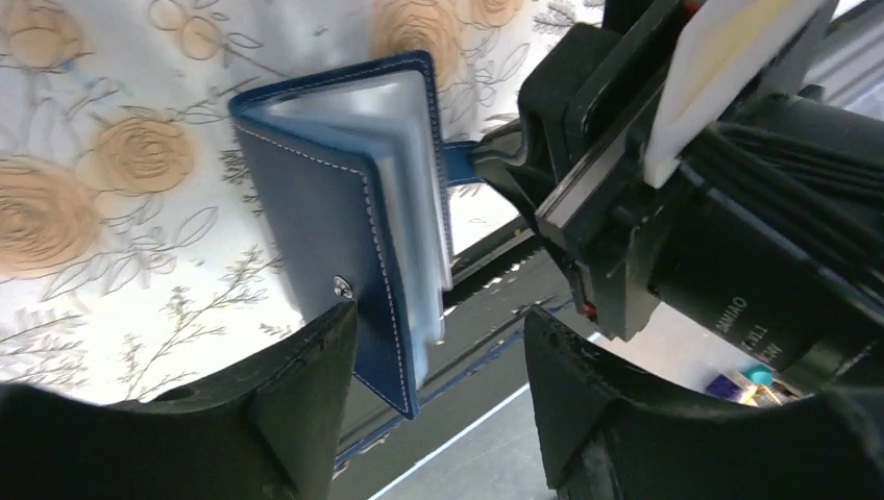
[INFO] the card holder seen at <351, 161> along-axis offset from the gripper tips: 1 centimeter
